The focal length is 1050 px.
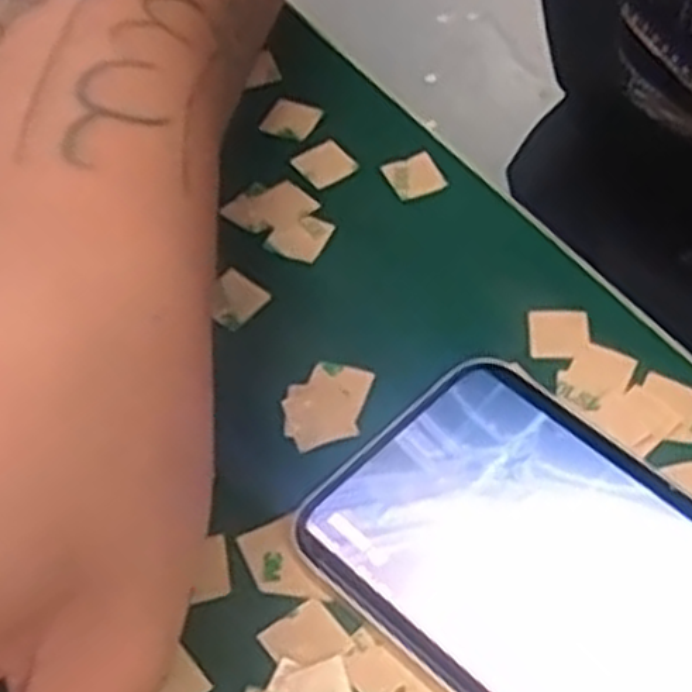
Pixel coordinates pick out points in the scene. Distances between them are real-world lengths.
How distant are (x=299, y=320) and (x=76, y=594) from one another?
0.405ft

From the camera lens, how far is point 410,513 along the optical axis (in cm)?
23.4

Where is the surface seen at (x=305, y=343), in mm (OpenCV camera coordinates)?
(-10, -1, 273)

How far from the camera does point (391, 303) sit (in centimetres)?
28.1

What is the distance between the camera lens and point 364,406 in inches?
10.26

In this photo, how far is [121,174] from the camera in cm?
20.0

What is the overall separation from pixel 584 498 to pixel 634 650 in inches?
1.41

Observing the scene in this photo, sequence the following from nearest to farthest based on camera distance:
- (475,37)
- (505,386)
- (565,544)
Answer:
(565,544)
(505,386)
(475,37)

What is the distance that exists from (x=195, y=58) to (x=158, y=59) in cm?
1.3

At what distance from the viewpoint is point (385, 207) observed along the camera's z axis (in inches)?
11.95

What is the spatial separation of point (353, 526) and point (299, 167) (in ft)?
0.403

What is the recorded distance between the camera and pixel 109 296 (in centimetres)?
17.8

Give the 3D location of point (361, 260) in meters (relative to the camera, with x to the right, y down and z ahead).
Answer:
(0.005, -0.024, 0.292)

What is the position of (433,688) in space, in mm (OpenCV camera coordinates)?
(18, 71, 217)

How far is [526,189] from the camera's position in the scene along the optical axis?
0.399 m

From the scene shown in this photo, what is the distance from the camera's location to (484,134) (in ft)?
4.875

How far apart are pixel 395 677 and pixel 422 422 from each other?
0.059 metres

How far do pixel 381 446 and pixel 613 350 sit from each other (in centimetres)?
6.9

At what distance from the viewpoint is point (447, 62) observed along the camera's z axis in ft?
4.968

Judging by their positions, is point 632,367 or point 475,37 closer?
point 632,367

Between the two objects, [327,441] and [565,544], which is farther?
[327,441]

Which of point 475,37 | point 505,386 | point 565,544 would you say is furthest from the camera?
point 475,37

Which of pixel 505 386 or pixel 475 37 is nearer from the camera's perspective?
pixel 505 386
